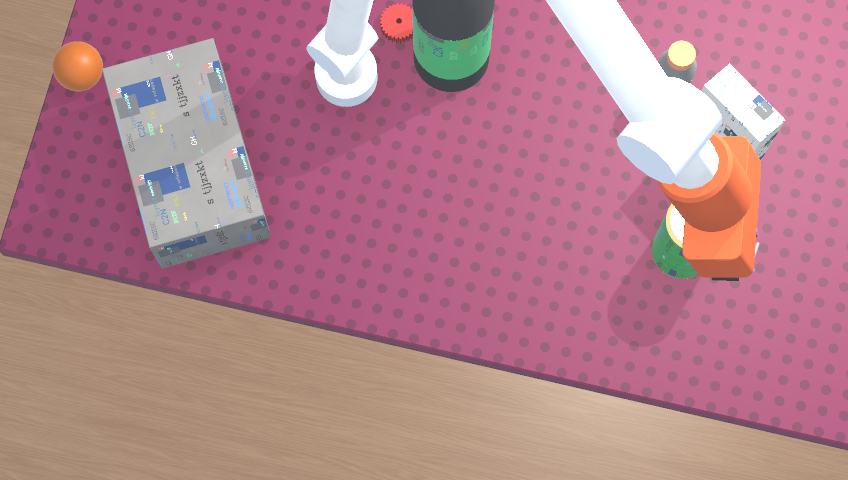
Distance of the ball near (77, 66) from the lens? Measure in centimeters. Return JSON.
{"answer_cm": 190}

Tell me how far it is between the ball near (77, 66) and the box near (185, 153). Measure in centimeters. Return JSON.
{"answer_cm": 18}

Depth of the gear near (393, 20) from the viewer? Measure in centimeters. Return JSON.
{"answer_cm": 196}

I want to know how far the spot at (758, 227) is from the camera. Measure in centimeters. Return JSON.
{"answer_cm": 190}

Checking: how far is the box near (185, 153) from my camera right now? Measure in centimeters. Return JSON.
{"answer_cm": 183}

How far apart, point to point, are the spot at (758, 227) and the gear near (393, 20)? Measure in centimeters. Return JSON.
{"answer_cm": 48}

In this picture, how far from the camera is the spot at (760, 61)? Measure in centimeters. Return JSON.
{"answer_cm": 196}

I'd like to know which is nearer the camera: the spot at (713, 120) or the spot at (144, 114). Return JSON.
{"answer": "spot at (713, 120)"}

